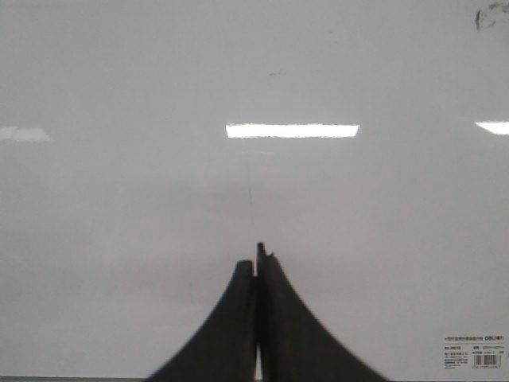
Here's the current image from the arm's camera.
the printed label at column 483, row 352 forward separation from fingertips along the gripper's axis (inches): 6
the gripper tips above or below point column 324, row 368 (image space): above
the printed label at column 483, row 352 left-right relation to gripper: right
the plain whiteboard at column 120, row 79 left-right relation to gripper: left
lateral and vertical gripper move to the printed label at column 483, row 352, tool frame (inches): right 7, down 7
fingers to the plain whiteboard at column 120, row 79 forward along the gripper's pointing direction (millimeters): 223
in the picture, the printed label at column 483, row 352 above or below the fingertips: below
